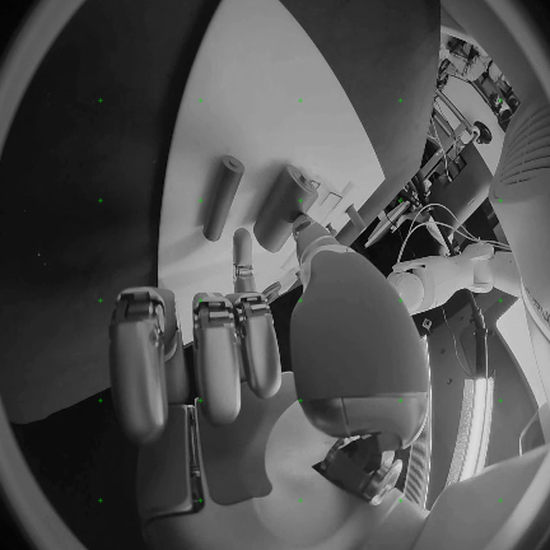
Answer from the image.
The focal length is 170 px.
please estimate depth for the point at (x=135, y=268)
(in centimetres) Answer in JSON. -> {"result_cm": 10.9}
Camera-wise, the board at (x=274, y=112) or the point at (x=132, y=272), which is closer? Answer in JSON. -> {"result": "board at (x=274, y=112)"}
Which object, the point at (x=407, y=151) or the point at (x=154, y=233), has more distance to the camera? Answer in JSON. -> {"result": "point at (x=407, y=151)"}
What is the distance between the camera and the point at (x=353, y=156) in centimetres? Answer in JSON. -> {"result_cm": 16.9}
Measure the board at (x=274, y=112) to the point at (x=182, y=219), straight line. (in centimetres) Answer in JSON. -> {"result_cm": 8.1}
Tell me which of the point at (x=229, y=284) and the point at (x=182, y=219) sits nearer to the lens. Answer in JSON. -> {"result": "point at (x=182, y=219)"}
